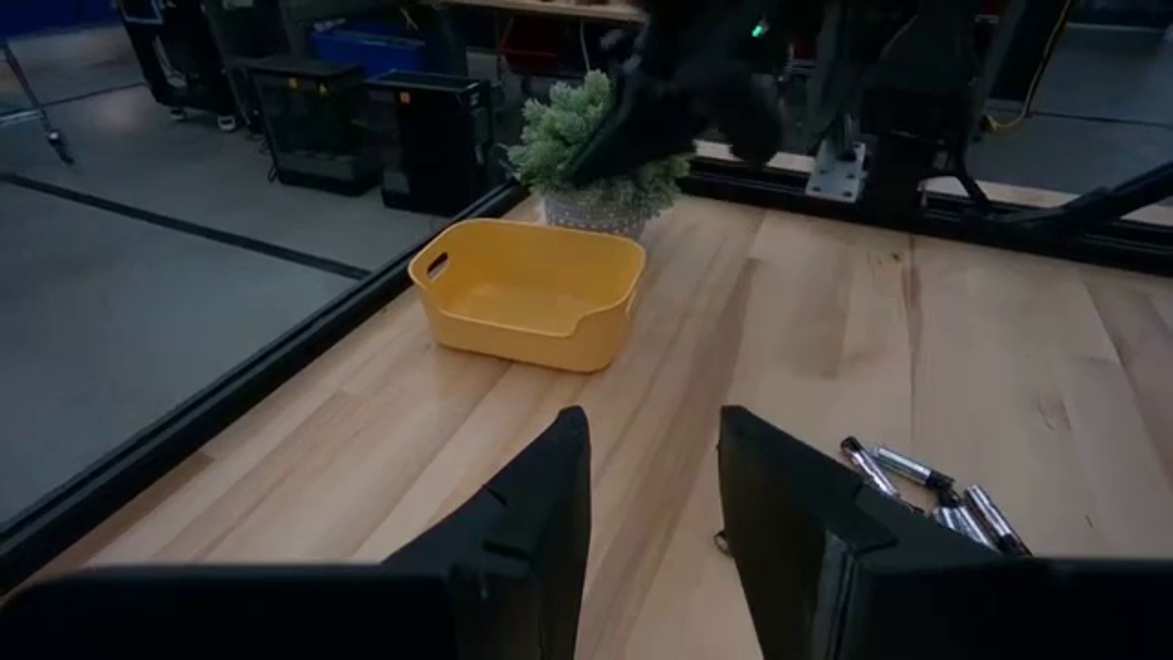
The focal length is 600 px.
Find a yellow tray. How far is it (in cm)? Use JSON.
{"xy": [526, 285], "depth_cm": 47.9}
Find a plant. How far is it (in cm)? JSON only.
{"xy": [636, 193], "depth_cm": 47.7}
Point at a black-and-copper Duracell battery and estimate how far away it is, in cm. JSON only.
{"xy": [893, 461], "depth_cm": 33.7}
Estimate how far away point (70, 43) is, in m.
3.851
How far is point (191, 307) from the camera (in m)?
1.979
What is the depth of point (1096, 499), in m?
0.321
